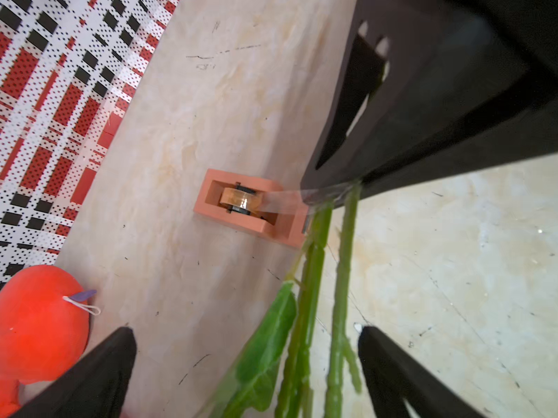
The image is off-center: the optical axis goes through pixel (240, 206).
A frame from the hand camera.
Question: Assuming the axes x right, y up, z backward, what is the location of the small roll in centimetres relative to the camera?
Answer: (-0.8, 0.7, -20.3)

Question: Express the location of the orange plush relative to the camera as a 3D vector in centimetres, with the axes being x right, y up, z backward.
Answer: (-23.0, -12.4, -25.8)

